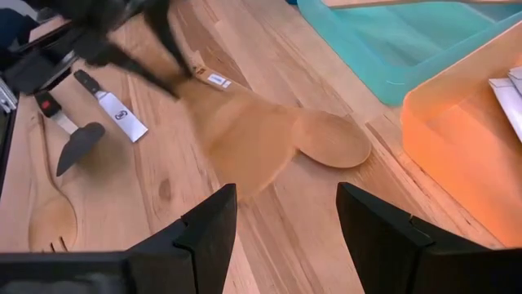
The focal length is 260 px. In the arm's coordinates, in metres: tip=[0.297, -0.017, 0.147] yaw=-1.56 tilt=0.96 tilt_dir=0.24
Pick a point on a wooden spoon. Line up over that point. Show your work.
Wooden spoon: at (53, 229)
Spot straight below the gripper: (332, 258)
Gap right in the image ≈ -0.330 m
Gap up in the image ≈ 0.046 m
Image right, in the arm's axes = (cos(yaw), sin(yaw)) = (cos(-1.56), sin(-1.56)) = (0.011, -1.000)
Image up, in the arm's axes = (-sin(yaw), cos(yaw)) = (1.000, 0.011)
Move = gap right × image right + gap up × image up = -0.330 × (0.011, -1.000) + 0.046 × (1.000, 0.011) = (0.042, 0.331) m
Target = tip + move = (0.297, -0.017) + (0.042, 0.331) = (0.339, 0.314) m
Length of the move = √(0.042² + 0.331²) = 0.334 m
Already lined up (within 0.02 m)? 0.334 ≥ 0.02, so no
